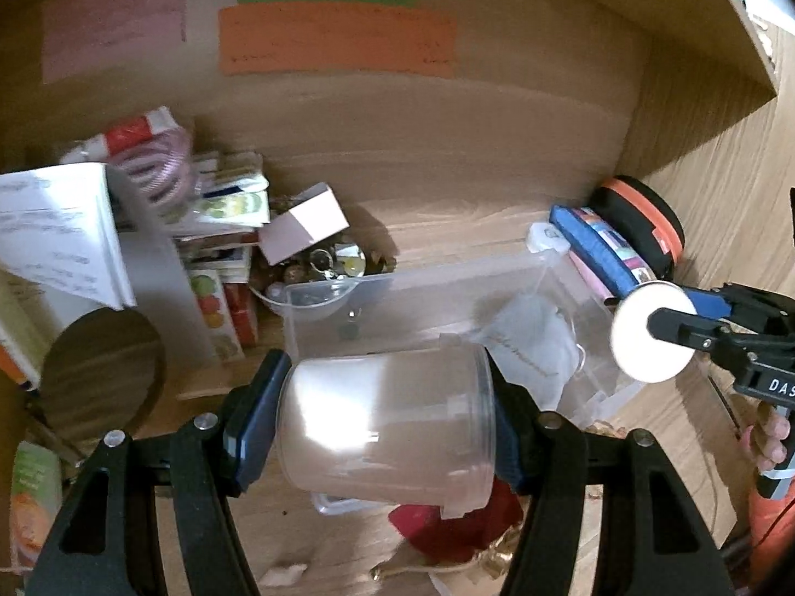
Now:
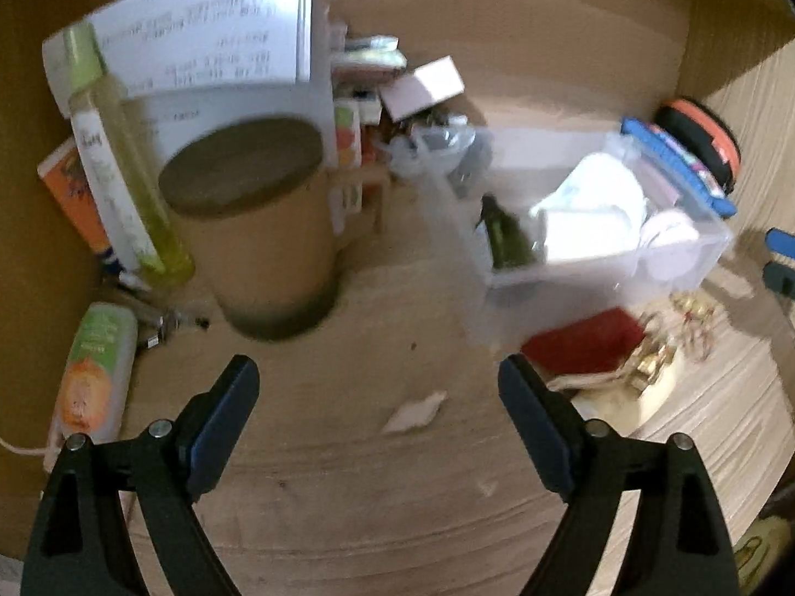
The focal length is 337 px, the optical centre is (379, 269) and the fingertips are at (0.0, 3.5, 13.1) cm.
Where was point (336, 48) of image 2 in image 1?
[196, 198]
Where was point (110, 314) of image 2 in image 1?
[37, 455]
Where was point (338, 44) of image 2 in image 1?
[198, 192]
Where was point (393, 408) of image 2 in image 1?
[267, 565]
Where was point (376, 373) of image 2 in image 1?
[252, 532]
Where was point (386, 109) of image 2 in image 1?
[262, 252]
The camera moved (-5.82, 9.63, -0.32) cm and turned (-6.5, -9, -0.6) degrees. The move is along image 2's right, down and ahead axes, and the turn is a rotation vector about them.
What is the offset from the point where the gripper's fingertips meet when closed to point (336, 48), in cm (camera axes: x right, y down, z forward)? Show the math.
Match in image 1: (196, 198)
Lens distortion: too large to triangulate
Estimated depth ≈ 21.2 cm
Right of the camera ≈ -3.2 cm
Down from the camera ≈ -16.6 cm
From the fingertips = (right, down, depth) - fingertips = (-3.2, -16.6, 21.2) - (0.0, 3.5, 13.1) = (-3.2, -20.1, 8.1) cm
Would closing now pinch that exact spot? no
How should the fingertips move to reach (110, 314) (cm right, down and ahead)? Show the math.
Match in image 1: (37, 455)
Lens distortion: too large to triangulate
Estimated depth ≈ 18.7 cm
Right of the camera ≈ -19.7 cm
Down from the camera ≈ 3.3 cm
From the fingertips = (right, down, depth) - fingertips = (-19.7, 3.3, 18.7) - (0.0, 3.5, 13.1) = (-19.7, -0.2, 5.6) cm
Would closing now pinch that exact spot? no
